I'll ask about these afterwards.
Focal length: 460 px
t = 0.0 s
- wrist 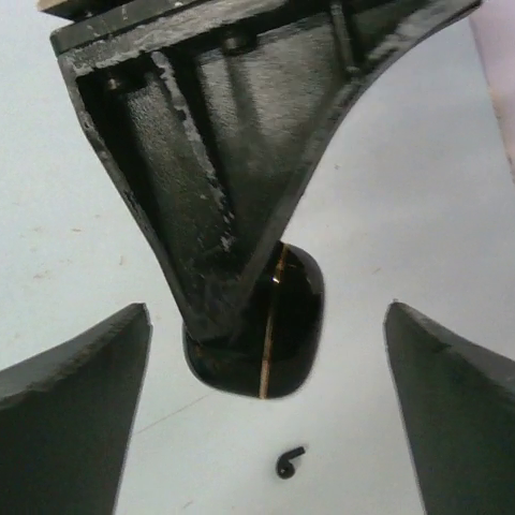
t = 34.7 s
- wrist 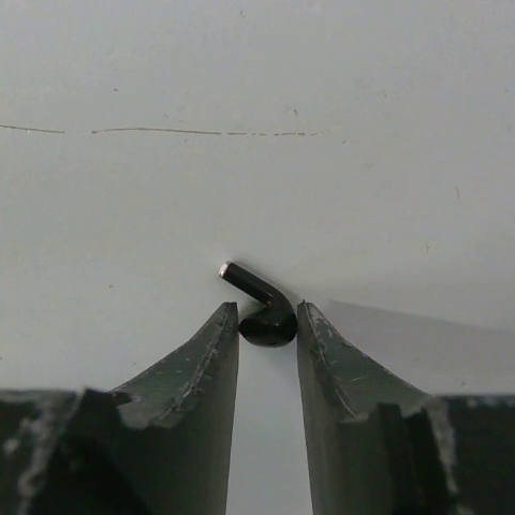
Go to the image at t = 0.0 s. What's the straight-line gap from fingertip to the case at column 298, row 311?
1.6 centimetres
